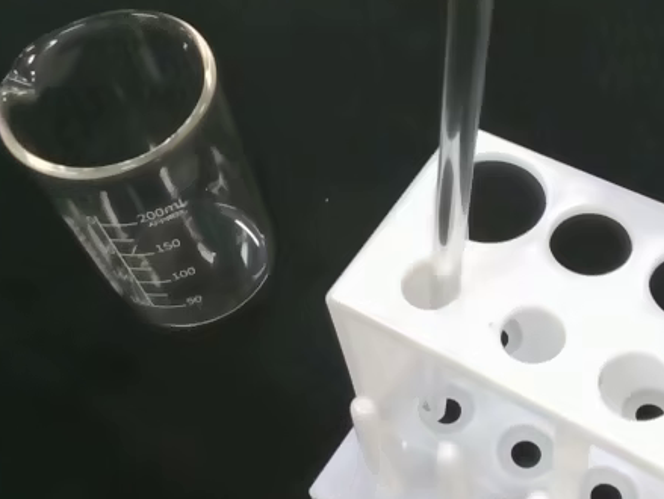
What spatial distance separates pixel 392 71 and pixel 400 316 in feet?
0.655

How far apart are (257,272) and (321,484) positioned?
0.282 feet

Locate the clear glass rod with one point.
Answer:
[463, 94]

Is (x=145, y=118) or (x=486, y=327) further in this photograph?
(x=145, y=118)

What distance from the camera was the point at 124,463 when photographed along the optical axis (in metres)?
0.328

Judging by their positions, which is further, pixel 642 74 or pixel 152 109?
pixel 642 74

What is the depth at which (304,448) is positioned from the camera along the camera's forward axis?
1.050 feet

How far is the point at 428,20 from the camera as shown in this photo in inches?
16.91

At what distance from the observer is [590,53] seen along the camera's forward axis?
0.403 meters

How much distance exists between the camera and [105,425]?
337 mm

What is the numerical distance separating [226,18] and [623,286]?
0.276 m

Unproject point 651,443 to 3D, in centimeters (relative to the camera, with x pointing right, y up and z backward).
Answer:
(7.5, -4.6, -21.4)

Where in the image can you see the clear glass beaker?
(145, 170)

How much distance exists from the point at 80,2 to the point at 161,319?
20.0cm

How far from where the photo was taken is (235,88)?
423 millimetres

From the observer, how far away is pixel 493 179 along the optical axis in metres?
0.270

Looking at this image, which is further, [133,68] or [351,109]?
[351,109]

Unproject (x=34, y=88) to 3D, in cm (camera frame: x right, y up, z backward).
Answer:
(-9.7, 5.2, -31.3)

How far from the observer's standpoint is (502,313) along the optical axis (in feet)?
0.777
